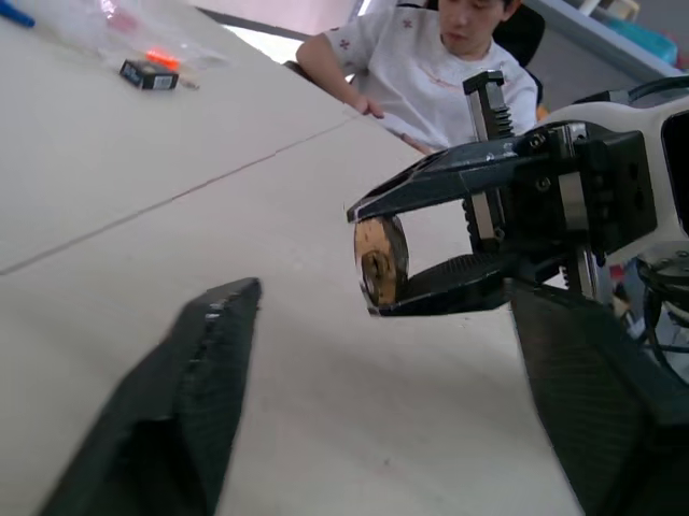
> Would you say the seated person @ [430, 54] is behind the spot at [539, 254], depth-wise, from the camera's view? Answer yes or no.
yes
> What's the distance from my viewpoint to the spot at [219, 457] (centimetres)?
About 7.0 centimetres.
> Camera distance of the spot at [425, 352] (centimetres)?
28.8 centimetres, roughly.
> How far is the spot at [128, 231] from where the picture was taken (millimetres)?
Its depth is about 245 millimetres.
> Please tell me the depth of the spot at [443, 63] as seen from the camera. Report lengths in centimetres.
The spot at [443, 63] sits about 93.7 centimetres away.
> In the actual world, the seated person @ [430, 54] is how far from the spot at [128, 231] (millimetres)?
I get 879 millimetres.
